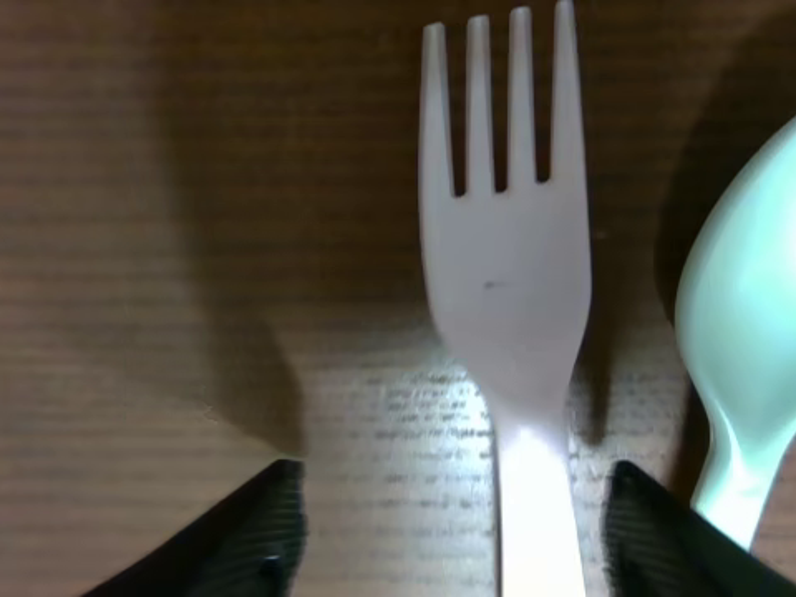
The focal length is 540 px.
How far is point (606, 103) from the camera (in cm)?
7.8
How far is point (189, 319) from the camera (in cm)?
9.1
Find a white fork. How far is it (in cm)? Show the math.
Pixel: (504, 239)
Edges: (430, 306), (589, 298)
Size in the image = sqrt((589 - 430)^2 + (306 - 298)^2) = 159 px
Physical size: about 2.6 cm
Depth = focal length * physical size / size in the image = 540 * 2.6 / 159 = 8.8 cm
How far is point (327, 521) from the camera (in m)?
0.11
